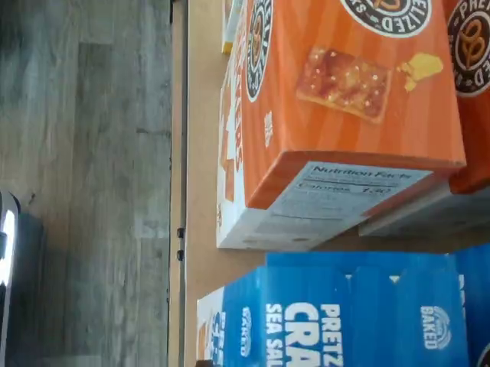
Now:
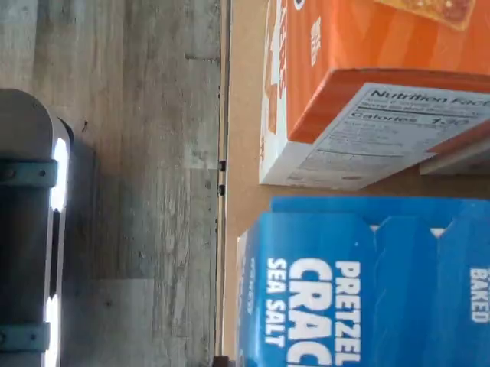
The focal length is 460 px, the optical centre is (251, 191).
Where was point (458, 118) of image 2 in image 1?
[383, 188]
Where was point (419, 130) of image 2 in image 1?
[353, 197]
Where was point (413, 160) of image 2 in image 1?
[351, 223]
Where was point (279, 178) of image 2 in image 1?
[235, 242]
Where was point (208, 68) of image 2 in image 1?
[159, 141]
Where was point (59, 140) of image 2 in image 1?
[8, 212]
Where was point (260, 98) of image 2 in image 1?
[216, 170]
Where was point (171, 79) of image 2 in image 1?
[123, 152]
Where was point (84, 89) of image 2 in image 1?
[33, 161]
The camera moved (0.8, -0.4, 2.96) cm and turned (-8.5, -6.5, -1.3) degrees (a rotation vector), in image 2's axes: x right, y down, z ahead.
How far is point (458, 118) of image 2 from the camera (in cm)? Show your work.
In image 1: (383, 188)
Lens distortion: small
Without the rotation = (383, 188) rotated by (8.5, 6.5, 1.3) degrees = (445, 121)
Parallax in x = 445 - 458 = -13 px
Pixels from centre = 445 - 251 = 194 px
Depth = (focal length * move right - pixels from centre * move ahead) / parallax = (460 * 0.8 - 194 * 2.96) / (-13) = (368 - 574.24) / (-13) = -206.24 / (-13) = 15.9 cm
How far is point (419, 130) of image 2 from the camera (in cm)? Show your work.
In image 1: (353, 197)
Lens distortion: small
Without the rotation = (353, 197) rotated by (8.5, 6.5, 1.3) degrees = (411, 130)
Parallax in x = 411 - 419 = -8 px, too small to triangulate
Estimated depth ≈ 17.2 cm
